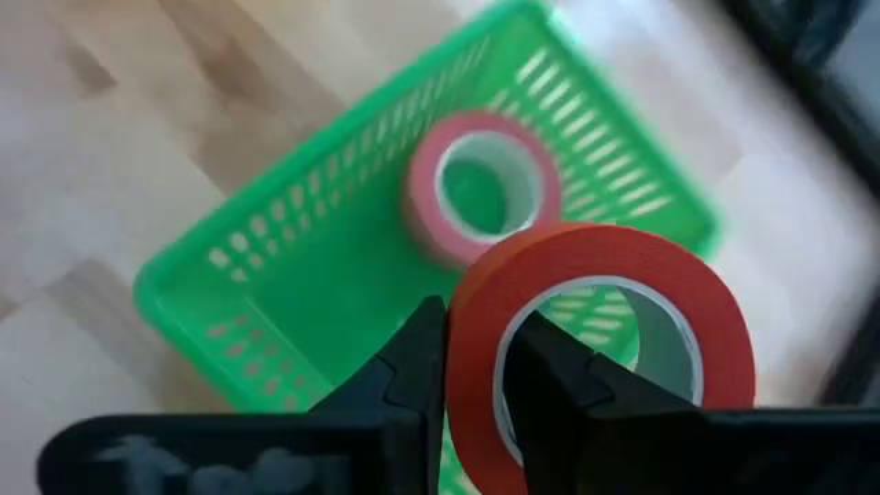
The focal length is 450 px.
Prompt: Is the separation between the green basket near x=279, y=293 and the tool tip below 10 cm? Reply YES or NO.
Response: YES

